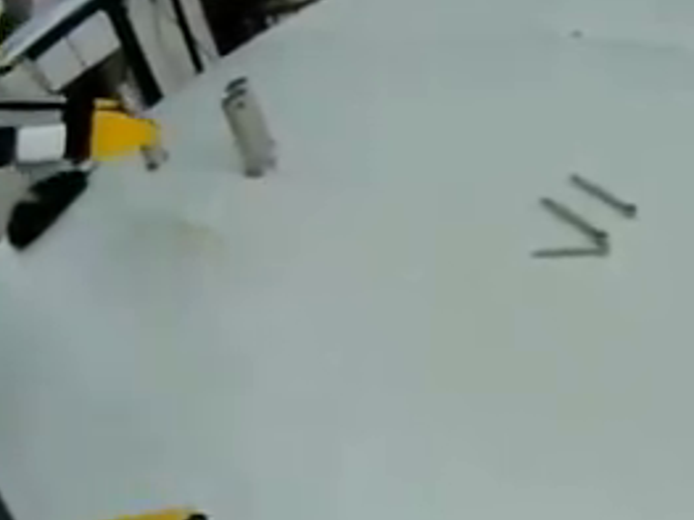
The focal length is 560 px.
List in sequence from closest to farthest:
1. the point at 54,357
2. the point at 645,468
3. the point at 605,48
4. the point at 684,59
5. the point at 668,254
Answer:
the point at 645,468 < the point at 668,254 < the point at 54,357 < the point at 684,59 < the point at 605,48

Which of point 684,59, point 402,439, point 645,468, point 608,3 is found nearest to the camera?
point 645,468

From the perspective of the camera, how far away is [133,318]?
0.350m

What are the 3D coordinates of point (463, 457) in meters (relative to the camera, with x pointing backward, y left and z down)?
(-0.206, -0.043, 0.077)

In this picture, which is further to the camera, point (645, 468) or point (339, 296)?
point (339, 296)

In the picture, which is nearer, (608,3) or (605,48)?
(605,48)

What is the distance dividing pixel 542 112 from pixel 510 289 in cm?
18.2

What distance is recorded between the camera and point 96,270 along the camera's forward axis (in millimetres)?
416

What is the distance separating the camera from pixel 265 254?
1.150 ft

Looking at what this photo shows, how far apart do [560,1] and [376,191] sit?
39.4cm

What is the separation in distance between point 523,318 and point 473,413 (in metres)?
0.055

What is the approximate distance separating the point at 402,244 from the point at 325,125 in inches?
7.49

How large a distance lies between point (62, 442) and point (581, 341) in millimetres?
290

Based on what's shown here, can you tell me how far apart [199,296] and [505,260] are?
18.6 cm

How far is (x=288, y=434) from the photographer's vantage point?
0.243m

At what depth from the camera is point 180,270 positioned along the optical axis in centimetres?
37.0

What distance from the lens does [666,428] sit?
0.182m

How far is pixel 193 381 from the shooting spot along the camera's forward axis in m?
0.289

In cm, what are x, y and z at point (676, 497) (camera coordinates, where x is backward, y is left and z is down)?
(-16.0, -11.3, 8.6)

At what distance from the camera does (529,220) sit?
0.972 ft

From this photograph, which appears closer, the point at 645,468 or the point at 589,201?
the point at 645,468

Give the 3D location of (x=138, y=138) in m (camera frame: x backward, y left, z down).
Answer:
(-0.337, 0.137, -0.076)

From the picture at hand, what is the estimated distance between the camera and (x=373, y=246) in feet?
1.055
